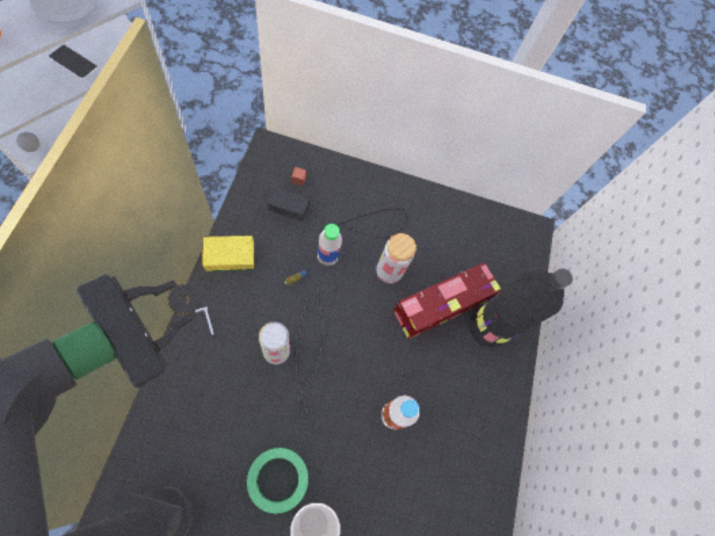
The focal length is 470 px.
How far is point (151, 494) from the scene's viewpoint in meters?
0.795

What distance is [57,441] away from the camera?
1091 millimetres

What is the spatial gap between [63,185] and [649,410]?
103.9 cm

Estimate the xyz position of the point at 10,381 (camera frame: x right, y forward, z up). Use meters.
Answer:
(-0.344, 0.456, -0.113)

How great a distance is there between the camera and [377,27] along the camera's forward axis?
3.000 ft

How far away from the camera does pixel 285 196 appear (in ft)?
3.464

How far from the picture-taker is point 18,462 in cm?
42.6

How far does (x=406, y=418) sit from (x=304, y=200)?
524 mm

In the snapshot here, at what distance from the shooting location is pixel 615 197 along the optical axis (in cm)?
97.0

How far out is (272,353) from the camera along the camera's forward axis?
2.762ft

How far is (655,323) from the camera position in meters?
0.722

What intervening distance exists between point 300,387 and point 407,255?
0.337m

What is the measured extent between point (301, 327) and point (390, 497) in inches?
14.65

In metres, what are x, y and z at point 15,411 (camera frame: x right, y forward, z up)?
(-0.336, 0.453, -0.141)

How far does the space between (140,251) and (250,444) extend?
0.636 meters

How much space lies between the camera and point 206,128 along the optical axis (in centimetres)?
201.9

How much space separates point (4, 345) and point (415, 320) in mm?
752

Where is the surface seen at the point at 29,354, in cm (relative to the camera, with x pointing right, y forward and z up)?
(-34.5, 48.5, -9.1)
